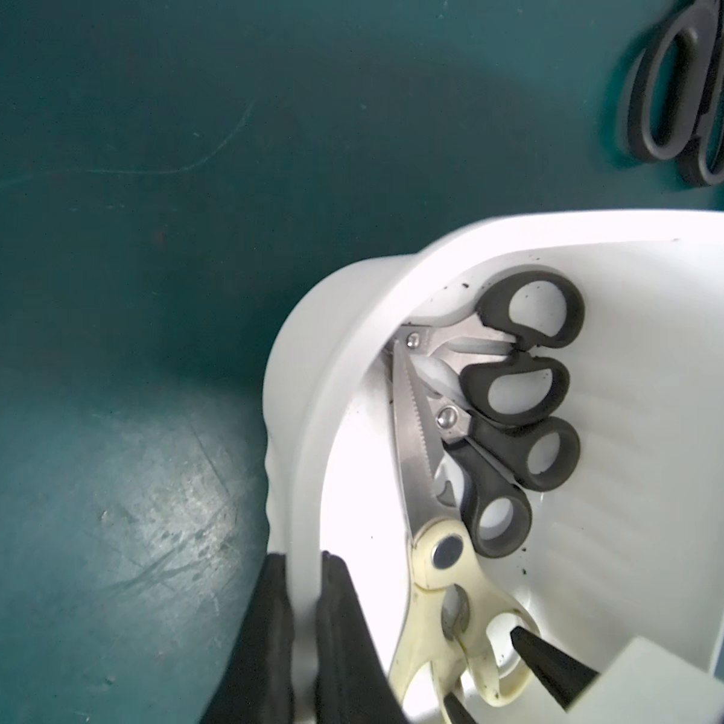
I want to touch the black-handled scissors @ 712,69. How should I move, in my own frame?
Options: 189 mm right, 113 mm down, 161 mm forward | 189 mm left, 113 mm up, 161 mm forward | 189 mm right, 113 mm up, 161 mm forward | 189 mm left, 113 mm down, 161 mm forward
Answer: 189 mm right, 113 mm up, 161 mm forward
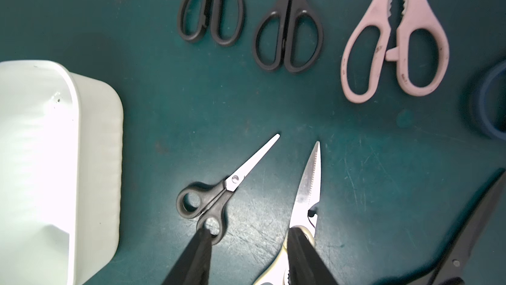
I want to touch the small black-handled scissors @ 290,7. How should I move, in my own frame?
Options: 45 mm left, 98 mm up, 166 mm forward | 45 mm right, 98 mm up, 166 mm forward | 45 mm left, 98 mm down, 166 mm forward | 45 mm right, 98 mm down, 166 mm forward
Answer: 45 mm right, 98 mm up, 166 mm forward
